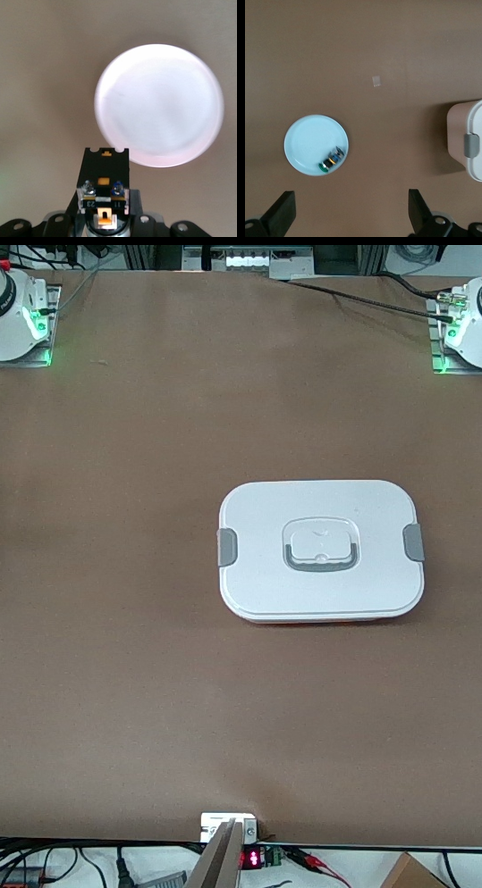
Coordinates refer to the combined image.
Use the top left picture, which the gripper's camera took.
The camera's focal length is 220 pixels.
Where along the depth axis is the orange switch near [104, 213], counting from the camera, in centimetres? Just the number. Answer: 12.1
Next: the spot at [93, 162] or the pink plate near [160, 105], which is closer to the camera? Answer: spot at [93, 162]
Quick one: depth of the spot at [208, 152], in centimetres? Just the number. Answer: 32.9
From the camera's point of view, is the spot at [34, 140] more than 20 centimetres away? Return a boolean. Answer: True
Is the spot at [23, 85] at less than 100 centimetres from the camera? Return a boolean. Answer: True
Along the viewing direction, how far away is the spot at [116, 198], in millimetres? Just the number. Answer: 117
